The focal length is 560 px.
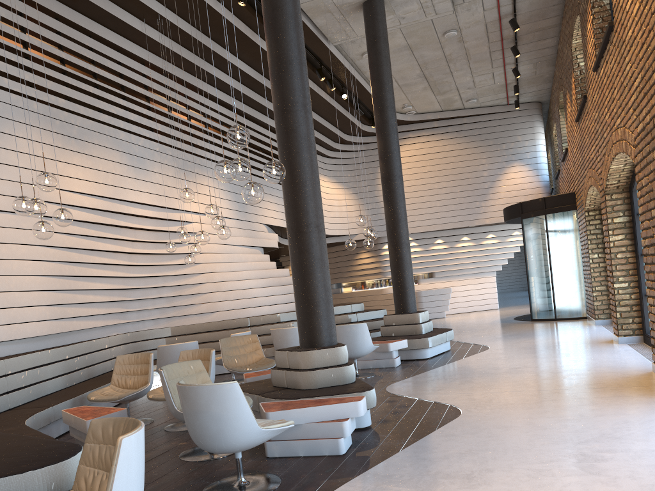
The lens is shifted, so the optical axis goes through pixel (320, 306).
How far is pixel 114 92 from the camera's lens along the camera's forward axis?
329 inches

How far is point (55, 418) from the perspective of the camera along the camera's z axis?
5877mm

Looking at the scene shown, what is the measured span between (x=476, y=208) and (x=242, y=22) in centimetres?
979

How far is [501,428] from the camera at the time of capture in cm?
448

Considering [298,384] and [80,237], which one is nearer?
[298,384]

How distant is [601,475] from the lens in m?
3.28

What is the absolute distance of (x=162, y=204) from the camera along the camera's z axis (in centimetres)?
908

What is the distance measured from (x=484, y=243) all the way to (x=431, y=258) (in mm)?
1768

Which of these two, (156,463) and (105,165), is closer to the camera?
(156,463)

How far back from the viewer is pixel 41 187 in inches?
186

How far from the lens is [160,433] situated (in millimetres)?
5713

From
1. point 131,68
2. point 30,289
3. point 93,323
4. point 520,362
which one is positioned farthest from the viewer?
point 131,68

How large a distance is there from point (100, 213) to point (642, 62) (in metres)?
6.65

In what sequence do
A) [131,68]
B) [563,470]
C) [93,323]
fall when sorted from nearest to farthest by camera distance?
1. [563,470]
2. [93,323]
3. [131,68]

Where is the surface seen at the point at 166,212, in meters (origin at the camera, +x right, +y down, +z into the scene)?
(-2.53, -1.54, 9.26)

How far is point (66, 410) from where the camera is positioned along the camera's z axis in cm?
551

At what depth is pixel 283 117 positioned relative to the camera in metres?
5.38

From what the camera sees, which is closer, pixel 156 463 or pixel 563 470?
pixel 563 470

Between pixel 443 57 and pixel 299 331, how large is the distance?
9.66m

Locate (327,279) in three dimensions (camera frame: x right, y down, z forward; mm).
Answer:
(67, -260, 5477)

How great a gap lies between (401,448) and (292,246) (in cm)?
222

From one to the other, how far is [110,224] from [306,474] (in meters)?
5.63

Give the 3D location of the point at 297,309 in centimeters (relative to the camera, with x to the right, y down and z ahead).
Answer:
(-23, 3, 550)
